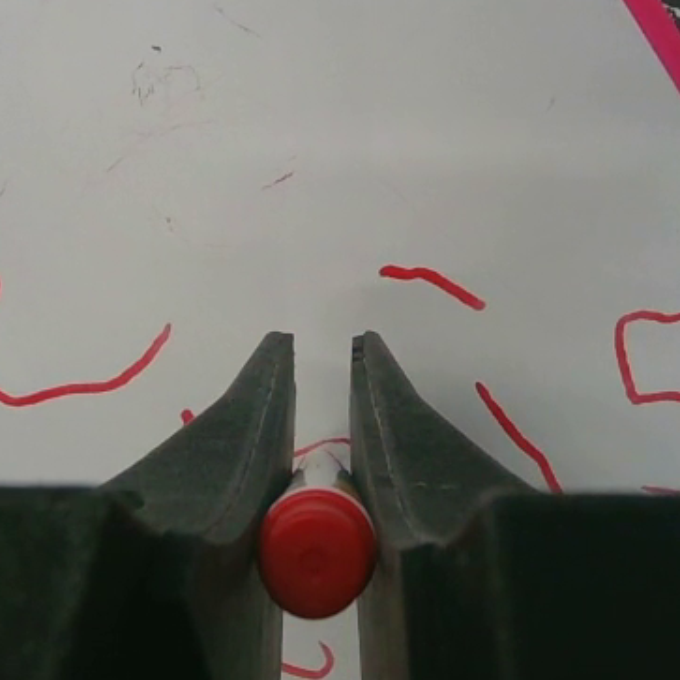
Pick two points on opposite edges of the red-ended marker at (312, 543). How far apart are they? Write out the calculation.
Real size ≈ 1.3 cm
Edge pixels: (287, 491), (344, 607)
Apparent size = √((344 − 287)² + (607 − 491)²) = 129 px
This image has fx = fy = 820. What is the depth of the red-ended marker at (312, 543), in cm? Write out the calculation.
Depth = focal length × real size / apparent size = 820 × 1.3 / 129 = 8.3 cm
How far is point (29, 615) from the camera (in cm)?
3.1
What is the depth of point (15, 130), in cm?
15.8
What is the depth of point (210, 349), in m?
0.18
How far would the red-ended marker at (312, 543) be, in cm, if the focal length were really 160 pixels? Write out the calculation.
Depth = focal length × real size / apparent size = 160 × 1.3 / 129 = 1.6 cm
